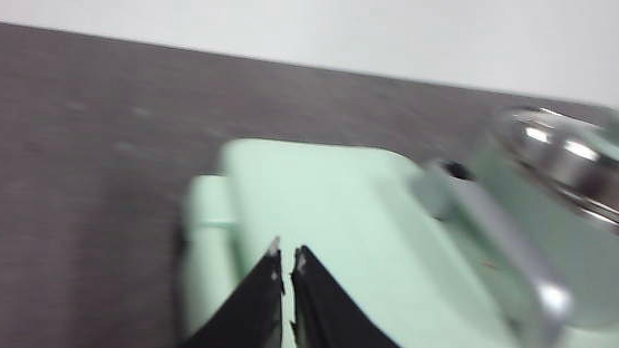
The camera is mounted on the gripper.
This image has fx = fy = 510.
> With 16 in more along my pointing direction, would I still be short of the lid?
Nope
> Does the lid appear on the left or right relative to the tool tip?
right
